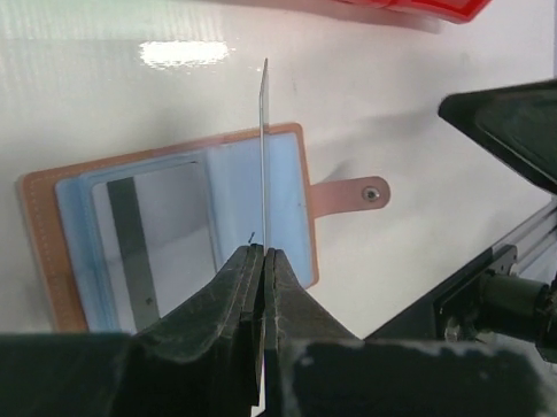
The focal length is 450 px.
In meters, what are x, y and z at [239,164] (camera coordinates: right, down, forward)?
(-0.021, -0.023, 0.242)

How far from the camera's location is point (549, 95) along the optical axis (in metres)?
0.177

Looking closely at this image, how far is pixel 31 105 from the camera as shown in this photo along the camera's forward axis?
17.2 cm

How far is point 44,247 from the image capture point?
6.95 inches

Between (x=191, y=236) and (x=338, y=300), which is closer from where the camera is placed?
(x=191, y=236)

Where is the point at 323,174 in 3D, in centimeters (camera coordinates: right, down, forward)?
(2.9, -2.3, 29.5)

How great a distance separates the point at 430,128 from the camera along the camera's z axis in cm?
38.7

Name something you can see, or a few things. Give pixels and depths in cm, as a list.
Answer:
- open card holder (248, 194): 24.7 cm
- silver-grey card (176, 240): 21.5 cm

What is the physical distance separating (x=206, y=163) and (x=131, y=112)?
4.5cm

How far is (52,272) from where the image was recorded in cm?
17.9

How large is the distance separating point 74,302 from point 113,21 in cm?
12.0

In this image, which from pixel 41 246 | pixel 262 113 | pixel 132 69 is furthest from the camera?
pixel 262 113

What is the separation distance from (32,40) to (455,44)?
35.8 centimetres

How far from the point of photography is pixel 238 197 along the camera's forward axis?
24.2 centimetres

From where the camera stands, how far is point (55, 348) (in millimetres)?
34

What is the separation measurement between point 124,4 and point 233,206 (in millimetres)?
108

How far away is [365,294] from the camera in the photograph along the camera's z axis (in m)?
0.343

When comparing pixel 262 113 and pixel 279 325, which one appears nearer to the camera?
pixel 279 325
